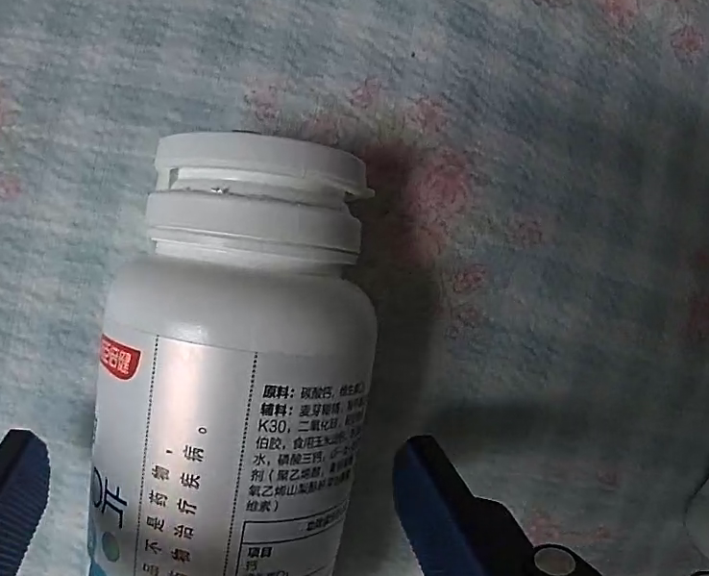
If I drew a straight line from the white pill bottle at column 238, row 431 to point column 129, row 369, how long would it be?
2.0 cm.
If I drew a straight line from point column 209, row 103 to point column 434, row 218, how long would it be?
5.5 cm.
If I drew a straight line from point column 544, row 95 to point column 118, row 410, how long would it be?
11.6 cm.
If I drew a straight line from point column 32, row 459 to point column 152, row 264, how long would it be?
4.7 cm.
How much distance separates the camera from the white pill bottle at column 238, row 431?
8.4 cm.
